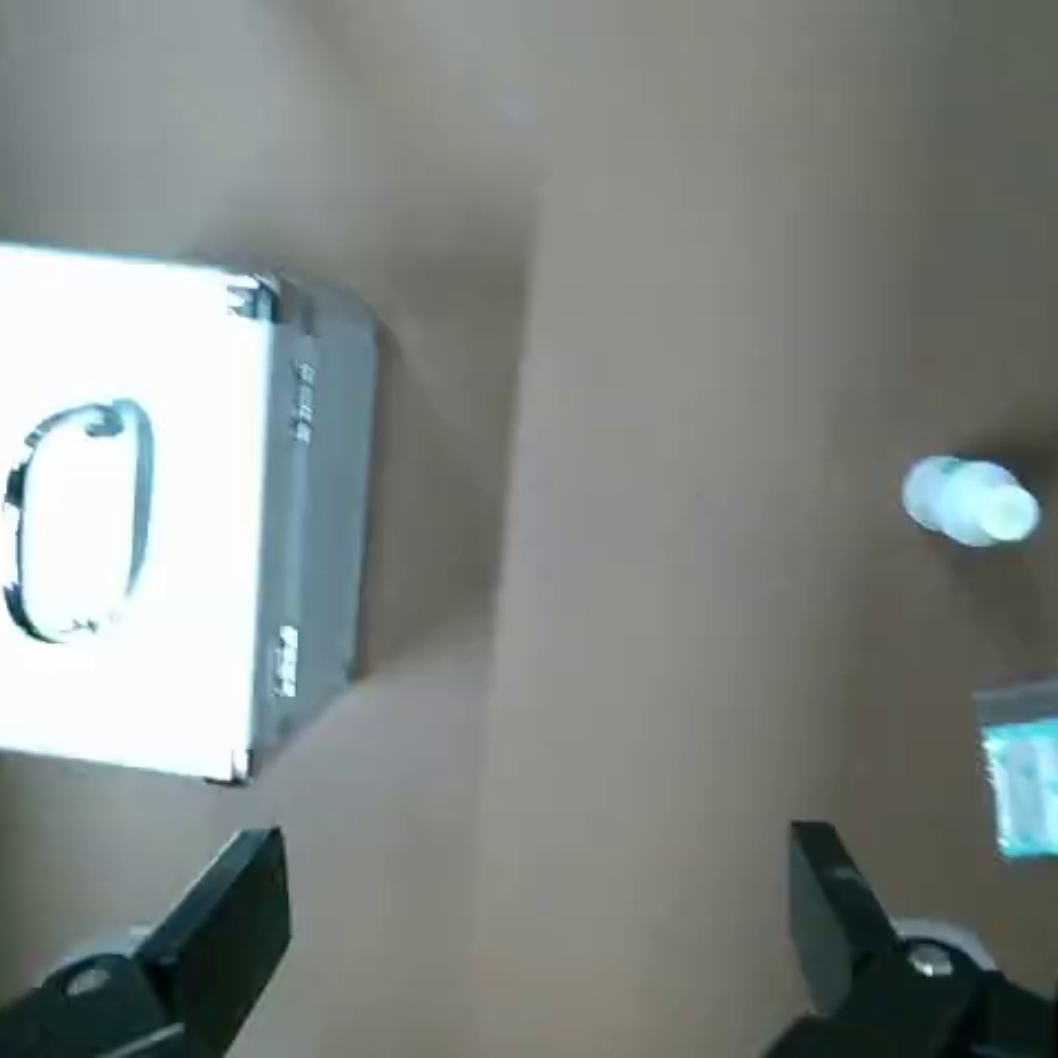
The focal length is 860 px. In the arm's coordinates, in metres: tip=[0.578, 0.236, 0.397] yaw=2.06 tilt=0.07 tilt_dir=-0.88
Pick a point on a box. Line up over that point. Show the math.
Box: at (159, 419)
Spot straight below the gripper: (623, 538)
Offset right in the picture ≈ -0.208 m
Offset up in the picture ≈ 0.078 m
Picture right, in the arm's axes = (cos(yaw), sin(yaw)) = (cos(2.06), sin(2.06)) = (-0.470, 0.883)
Picture up, in the arm's axes = (-sin(yaw), cos(yaw)) = (-0.883, -0.470)
Move = offset right × picture right + offset up × picture up = -0.208 × (-0.470, 0.883) + 0.078 × (-0.883, -0.470) = (0.029, -0.220) m
Goal = tip + move = (0.578, 0.236) + (0.029, -0.220) = (0.607, 0.016) m
Distance to move = √(0.029² + (-0.220)²) = 0.222 m
Lined up already (within 0.02 m)? 0.222 ≥ 0.02, so no
